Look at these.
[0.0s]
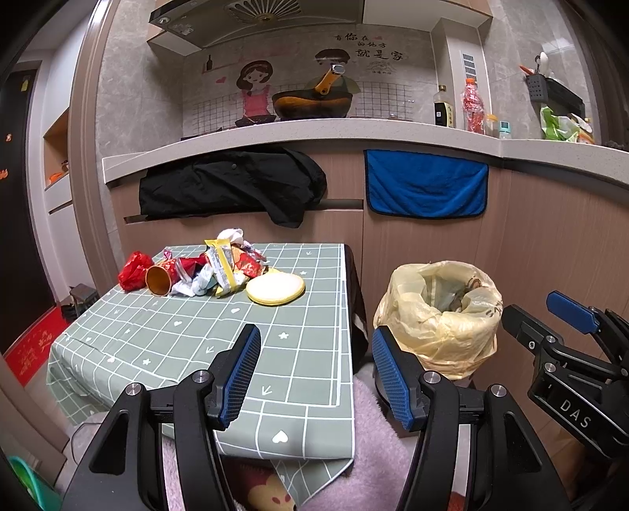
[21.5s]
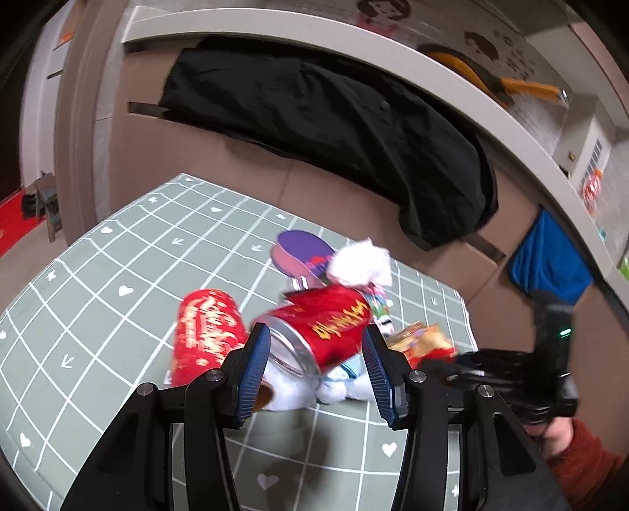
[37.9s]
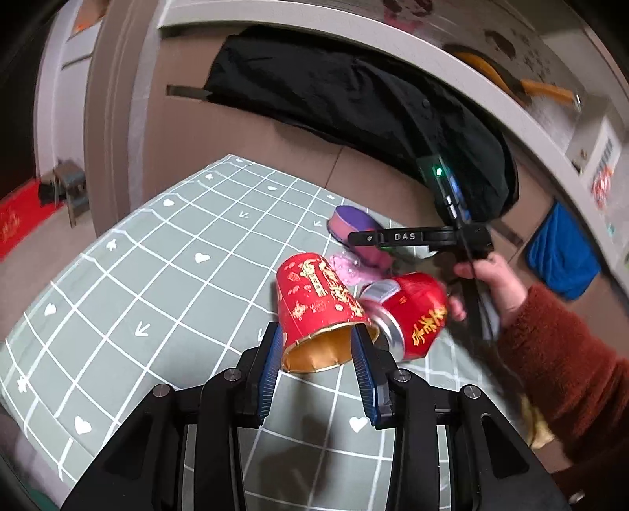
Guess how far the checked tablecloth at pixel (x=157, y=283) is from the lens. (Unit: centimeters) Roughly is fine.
18 cm

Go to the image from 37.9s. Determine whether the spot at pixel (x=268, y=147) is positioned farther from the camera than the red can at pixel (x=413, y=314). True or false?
True

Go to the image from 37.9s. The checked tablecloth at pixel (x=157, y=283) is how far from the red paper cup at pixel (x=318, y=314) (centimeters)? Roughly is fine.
15 cm

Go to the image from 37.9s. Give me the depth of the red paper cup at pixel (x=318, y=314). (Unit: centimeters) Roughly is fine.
15 cm

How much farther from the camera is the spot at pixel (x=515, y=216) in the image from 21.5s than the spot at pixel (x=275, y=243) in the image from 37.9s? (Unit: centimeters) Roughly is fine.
4 cm

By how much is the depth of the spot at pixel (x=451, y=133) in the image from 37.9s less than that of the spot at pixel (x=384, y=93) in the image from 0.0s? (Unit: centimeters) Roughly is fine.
60 cm

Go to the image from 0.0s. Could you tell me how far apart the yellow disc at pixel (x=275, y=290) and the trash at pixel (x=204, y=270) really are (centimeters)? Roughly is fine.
14 cm

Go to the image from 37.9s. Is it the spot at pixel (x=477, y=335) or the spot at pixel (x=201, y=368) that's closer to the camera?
The spot at pixel (x=201, y=368)

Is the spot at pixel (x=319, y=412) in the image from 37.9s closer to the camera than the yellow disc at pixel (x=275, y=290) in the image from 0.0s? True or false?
True

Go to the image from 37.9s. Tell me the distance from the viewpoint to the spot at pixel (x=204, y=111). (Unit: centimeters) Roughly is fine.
39 cm

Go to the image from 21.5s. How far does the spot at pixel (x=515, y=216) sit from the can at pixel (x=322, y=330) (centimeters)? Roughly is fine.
42 cm

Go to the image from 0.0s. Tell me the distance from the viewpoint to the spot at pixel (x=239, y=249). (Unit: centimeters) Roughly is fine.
50 cm

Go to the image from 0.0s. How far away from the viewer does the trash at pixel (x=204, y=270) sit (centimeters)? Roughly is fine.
41 cm

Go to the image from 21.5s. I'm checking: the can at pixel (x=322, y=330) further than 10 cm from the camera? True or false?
True

